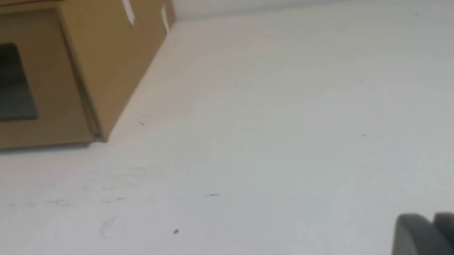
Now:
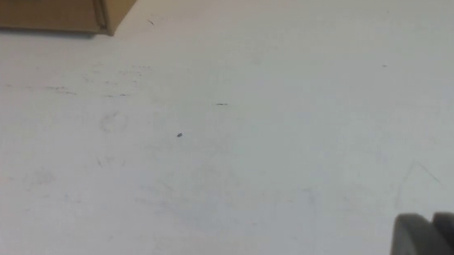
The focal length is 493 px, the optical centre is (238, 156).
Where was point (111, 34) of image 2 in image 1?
[105, 140]
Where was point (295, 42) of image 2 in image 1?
[278, 122]
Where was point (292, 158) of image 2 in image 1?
[286, 240]
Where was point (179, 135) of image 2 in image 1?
[175, 231]
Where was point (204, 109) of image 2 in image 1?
[198, 202]
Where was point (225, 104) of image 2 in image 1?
[217, 193]
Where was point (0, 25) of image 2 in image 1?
[1, 147]
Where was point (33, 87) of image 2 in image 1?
[35, 203]
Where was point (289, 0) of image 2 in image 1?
[268, 83]
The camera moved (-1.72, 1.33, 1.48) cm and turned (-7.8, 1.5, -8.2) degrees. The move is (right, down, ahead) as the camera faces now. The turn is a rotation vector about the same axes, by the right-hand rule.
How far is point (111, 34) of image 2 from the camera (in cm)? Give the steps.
Match in image 1: (105, 140)
Lens distortion: small
With the camera's turn undone = (105, 140) rotated by (7.8, -1.5, 8.2) degrees = (97, 52)
Parallax in y = 52 - 34 = 18 px
Pixels from centre = 52 - 156 = -104 px
Depth = (focal length * move down - pixels from centre * move ahead) / parallax = (493 * 1.33 - (-104) * 1.48) / 18 = (655.69 - (-153.92)) / 18 = 809.61 / 18 = 45.0 cm
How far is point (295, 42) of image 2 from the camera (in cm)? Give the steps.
Match in image 1: (278, 122)
Lens distortion: small
With the camera's turn undone = (278, 122) rotated by (7.8, -1.5, 8.2) degrees = (275, 59)
Parallax in x = 275 - 295 = -20 px
Pixels from centre = 275 - 238 = 37 px
Depth = (focal length * move right - pixels from centre * move ahead) / parallax = (493 * (-1.72) - 37 * 1.48) / (-20) = (-847.96 - 54.76) / (-20) = -902.72 / (-20) = 45.1 cm
